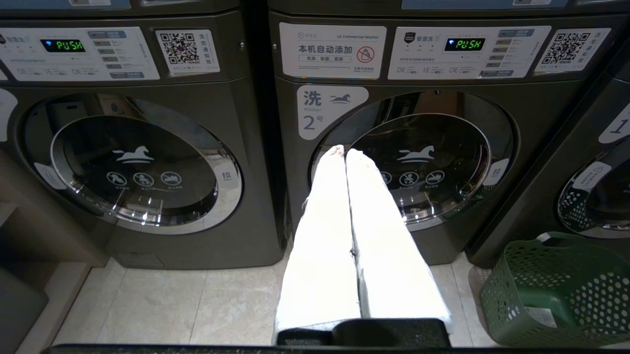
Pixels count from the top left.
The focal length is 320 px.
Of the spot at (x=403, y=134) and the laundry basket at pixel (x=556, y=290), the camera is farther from the laundry basket at pixel (x=556, y=290).
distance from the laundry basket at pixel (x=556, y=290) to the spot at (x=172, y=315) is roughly 143.9 cm
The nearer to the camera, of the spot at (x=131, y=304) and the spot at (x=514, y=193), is the spot at (x=514, y=193).
